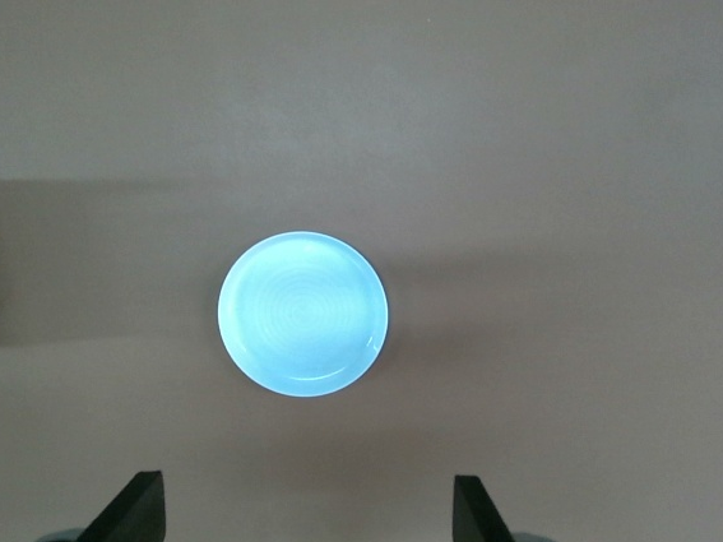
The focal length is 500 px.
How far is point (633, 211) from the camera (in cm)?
52.9
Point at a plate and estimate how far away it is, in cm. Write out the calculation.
Position in the image: (301, 300)
Edge pixels: (218, 314), (388, 314)
Span in pixels = 388 - 218 = 170 px
Physical span ~ 18.8 cm
Distance = focal length * physical span / span in pixels = 500 * 18.8 / 170 = 55.3 cm
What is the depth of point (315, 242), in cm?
53.8
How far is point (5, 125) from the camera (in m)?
0.517
